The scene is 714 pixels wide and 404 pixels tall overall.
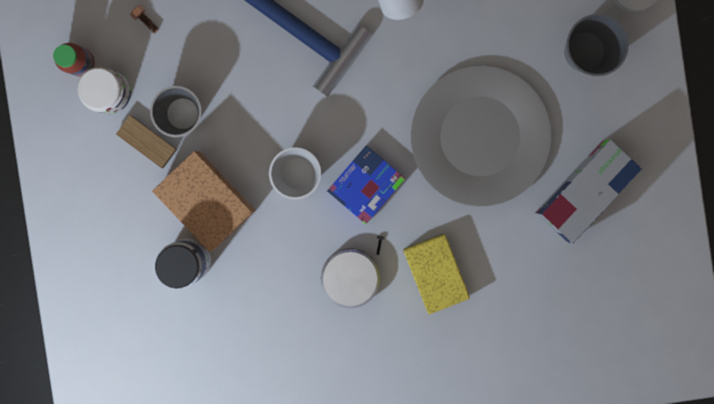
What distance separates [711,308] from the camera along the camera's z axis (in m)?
2.148

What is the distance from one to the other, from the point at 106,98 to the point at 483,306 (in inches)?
24.24

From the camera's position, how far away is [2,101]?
2818mm

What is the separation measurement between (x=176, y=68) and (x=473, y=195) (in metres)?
0.467

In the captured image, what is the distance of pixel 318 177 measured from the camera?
6.778 ft

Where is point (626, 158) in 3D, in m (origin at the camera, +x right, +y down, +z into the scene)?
(0.376, -0.061, 2.068)

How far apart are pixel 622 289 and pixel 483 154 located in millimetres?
281

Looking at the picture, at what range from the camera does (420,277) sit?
6.917ft

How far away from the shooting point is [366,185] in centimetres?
211.6

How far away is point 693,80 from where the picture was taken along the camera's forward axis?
2.817 m

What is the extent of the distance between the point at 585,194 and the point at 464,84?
237 mm

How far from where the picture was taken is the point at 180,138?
2.143 meters

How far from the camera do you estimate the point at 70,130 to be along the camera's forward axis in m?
2.143

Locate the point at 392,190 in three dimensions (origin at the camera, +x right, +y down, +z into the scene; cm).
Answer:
(5.1, -1.6, 211.6)
